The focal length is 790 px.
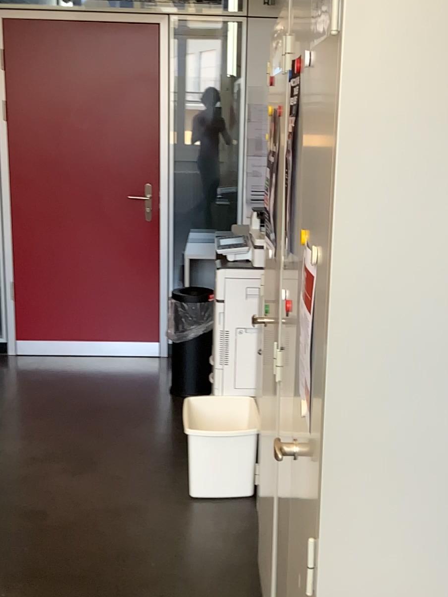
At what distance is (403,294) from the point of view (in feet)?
3.46

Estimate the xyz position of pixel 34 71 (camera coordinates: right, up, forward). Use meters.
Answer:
(-1.15, 1.38, 4.83)

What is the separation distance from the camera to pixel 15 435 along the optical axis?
3968 mm

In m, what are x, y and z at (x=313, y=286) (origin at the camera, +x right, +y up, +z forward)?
(0.14, 0.02, 1.24)

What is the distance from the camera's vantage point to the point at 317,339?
1.21 meters

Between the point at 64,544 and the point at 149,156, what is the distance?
8.67 feet

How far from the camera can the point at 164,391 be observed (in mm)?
4545

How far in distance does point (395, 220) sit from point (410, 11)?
0.85 ft

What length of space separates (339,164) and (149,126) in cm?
404

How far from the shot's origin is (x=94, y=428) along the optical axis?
13.4 feet

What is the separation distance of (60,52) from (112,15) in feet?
1.28

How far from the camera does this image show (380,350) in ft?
3.51

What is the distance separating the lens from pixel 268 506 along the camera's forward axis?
7.62 feet

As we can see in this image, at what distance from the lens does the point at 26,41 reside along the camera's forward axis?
189 inches

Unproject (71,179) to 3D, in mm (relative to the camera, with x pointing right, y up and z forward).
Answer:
(-949, 746, 4963)

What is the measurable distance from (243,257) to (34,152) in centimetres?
222

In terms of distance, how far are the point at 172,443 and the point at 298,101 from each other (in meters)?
2.56

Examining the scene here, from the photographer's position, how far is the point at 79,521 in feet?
10.4
